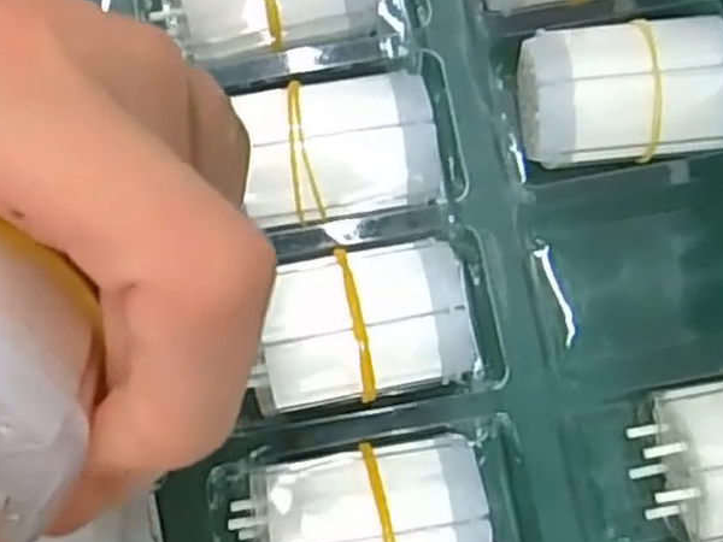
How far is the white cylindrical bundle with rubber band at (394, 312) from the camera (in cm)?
24.5
